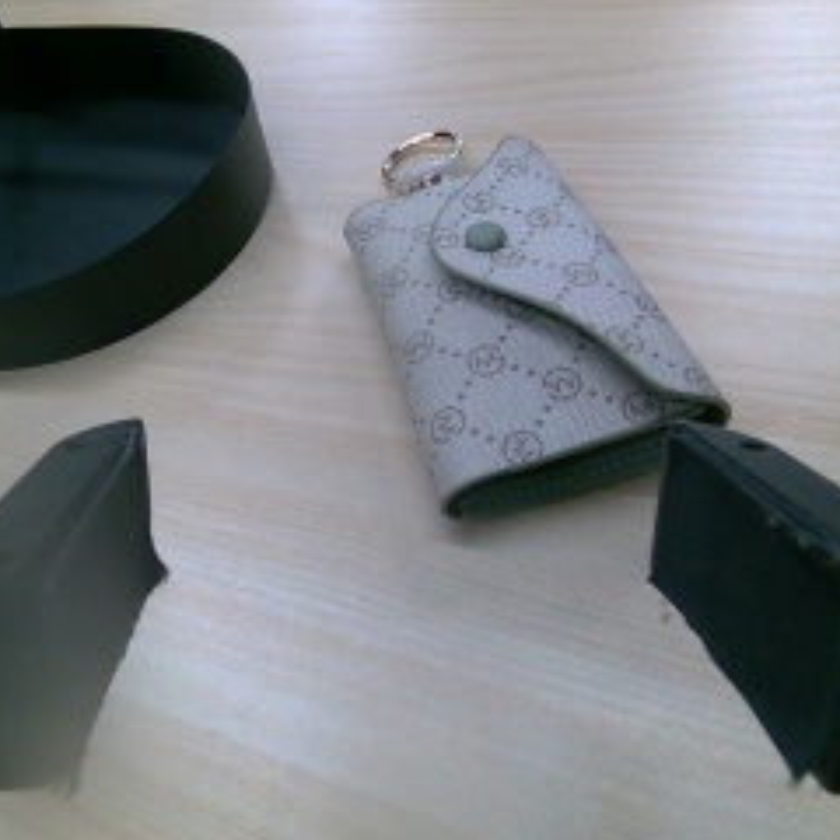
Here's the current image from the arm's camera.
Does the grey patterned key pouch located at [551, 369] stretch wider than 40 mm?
Yes.
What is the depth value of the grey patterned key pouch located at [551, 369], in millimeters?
172 mm.
